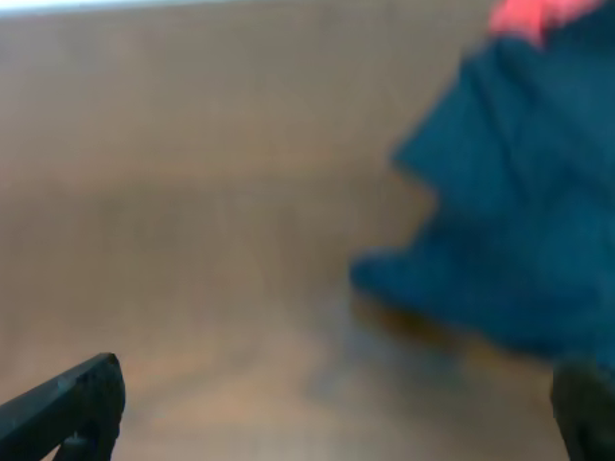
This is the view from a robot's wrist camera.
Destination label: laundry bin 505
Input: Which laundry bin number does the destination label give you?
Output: Bin 505
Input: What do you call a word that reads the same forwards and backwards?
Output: A palindrome
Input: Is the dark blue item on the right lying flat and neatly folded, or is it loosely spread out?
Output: It is loosely spread out rather than neatly folded.
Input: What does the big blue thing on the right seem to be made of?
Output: Soft fabric
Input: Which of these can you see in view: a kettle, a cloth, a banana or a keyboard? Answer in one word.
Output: Cloth
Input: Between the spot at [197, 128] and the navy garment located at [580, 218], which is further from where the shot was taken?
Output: spot at [197, 128]
